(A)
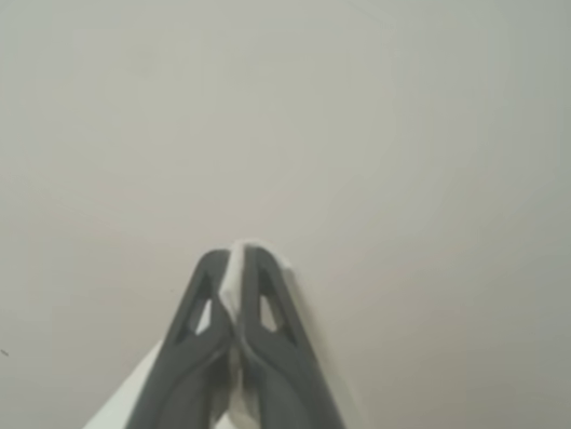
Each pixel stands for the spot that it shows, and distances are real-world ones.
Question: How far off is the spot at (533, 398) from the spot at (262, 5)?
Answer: 28.5 cm

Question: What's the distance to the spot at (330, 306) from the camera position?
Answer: 32.5 cm

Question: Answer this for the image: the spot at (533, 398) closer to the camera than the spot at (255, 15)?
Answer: No

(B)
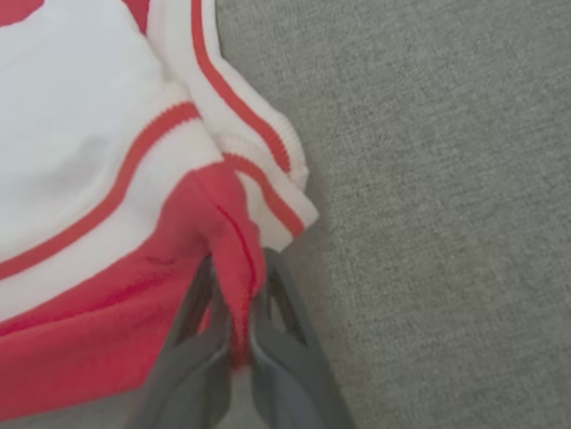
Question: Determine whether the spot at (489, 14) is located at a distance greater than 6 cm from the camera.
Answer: Yes

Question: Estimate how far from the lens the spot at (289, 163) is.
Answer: 13.5 cm

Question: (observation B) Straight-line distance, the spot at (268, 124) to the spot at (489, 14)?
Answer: 6.5 cm

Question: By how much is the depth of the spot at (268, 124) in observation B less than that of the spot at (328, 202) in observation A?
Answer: 15.7 cm

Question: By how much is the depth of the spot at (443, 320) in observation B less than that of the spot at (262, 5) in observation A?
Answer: 14.9 cm

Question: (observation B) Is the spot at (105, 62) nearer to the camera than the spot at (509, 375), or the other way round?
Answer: The spot at (509, 375)

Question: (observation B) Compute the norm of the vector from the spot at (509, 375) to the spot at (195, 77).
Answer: 11.3 cm

